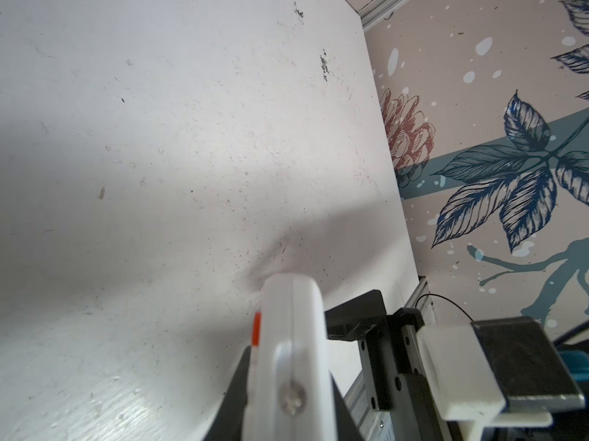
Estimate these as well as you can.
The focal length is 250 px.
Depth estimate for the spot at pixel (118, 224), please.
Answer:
17 cm
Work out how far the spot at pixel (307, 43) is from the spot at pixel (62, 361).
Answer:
50 cm
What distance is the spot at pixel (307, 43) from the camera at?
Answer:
43 cm
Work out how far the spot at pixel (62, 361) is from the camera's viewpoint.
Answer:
14 cm
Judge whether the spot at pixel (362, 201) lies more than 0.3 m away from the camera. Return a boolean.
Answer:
True
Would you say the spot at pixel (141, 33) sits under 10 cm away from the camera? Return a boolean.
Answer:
False
